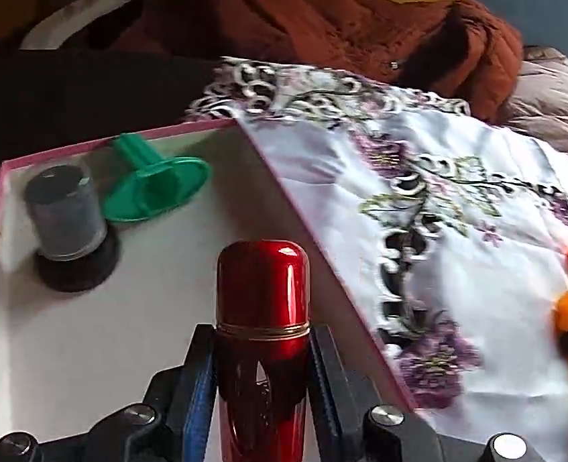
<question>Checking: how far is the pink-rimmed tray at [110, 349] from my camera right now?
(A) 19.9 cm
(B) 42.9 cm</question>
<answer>(A)</answer>
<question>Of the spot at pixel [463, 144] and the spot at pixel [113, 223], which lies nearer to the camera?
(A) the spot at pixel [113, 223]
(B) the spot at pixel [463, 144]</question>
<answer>(A)</answer>
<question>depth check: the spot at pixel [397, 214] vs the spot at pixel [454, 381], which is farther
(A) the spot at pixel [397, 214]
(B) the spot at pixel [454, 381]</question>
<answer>(A)</answer>
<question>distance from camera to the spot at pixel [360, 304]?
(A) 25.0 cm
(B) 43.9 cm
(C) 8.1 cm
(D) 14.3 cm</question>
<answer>(A)</answer>
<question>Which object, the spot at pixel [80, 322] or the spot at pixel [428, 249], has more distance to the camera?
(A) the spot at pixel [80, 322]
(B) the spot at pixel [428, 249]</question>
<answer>(B)</answer>
